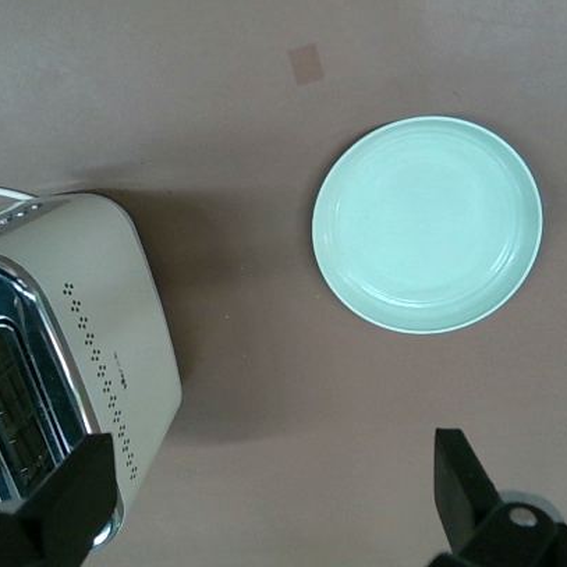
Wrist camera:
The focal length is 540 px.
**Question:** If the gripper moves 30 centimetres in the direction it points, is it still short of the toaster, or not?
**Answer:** No.

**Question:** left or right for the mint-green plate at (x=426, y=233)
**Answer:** For the mint-green plate, it's right.

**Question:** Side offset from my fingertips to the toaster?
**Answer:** Approximately 16.7 centimetres left.

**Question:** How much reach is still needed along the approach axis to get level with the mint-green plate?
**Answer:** The mint-green plate is 33.1 centimetres ahead.

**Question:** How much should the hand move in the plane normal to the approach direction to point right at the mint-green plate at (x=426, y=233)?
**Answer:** It's 11.4 centimetres right and 3.8 centimetres up in the gripper's frame.

